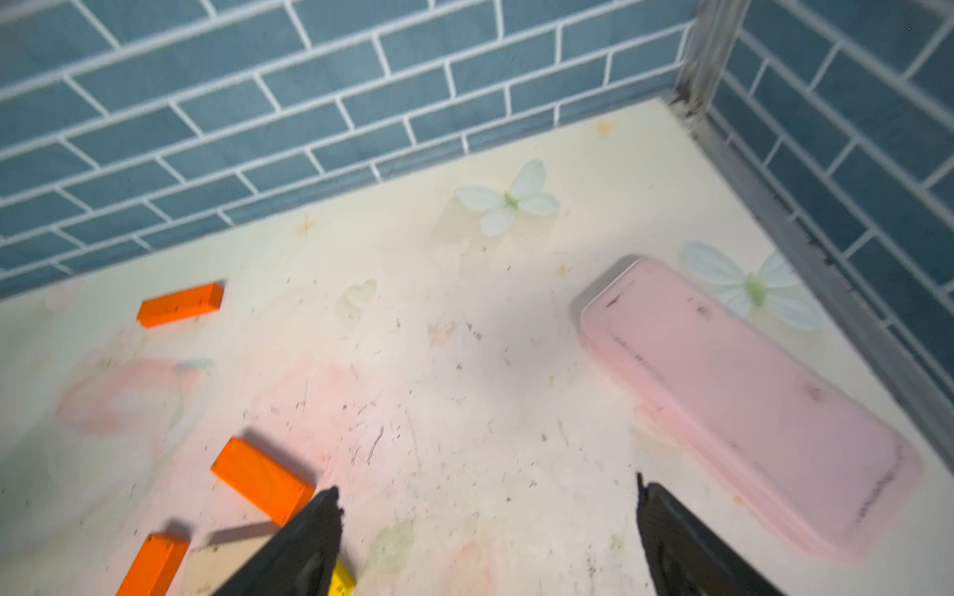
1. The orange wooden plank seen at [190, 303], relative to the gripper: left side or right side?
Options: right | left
left
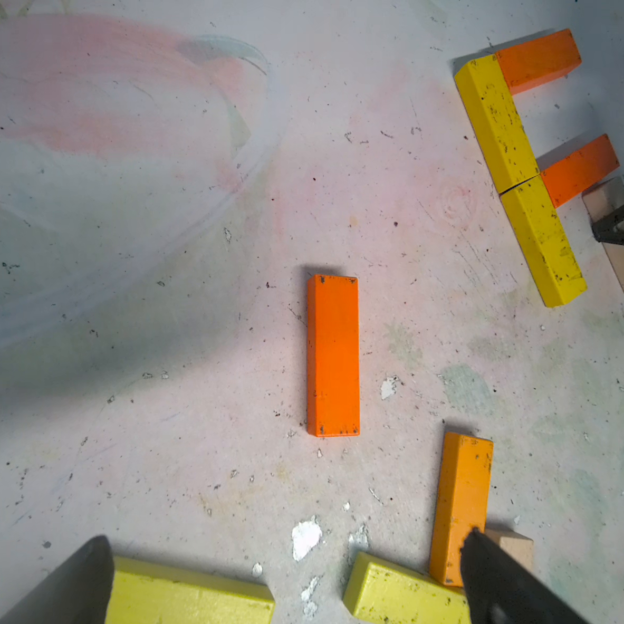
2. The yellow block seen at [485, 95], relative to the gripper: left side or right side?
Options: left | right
right
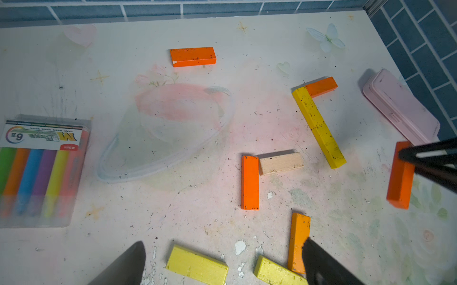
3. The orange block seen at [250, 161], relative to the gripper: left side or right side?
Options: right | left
right
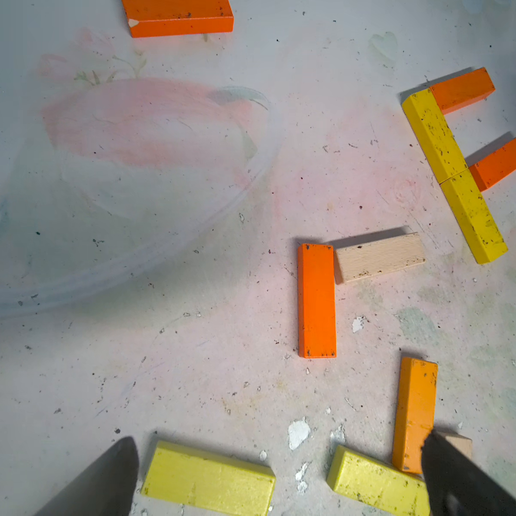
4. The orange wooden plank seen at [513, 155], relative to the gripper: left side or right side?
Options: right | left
right
